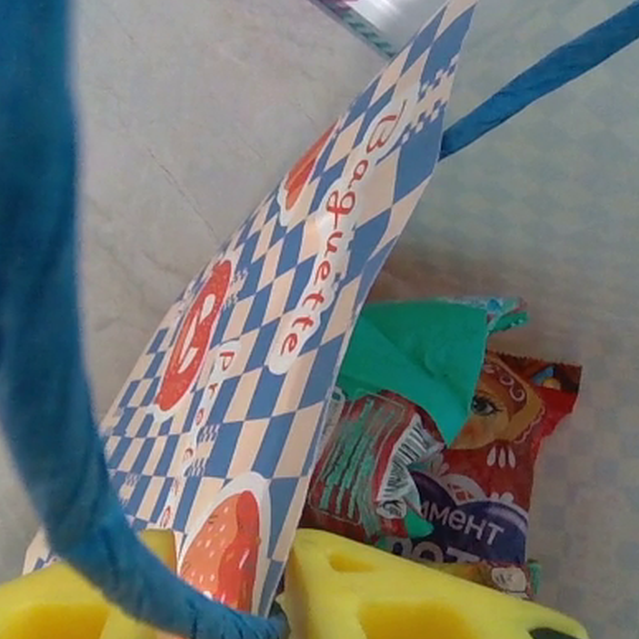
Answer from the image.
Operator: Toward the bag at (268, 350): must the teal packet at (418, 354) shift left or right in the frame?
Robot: Left
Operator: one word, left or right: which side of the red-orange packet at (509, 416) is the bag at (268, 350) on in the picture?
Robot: Left
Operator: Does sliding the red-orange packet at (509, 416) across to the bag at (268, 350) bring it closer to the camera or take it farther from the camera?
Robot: Closer
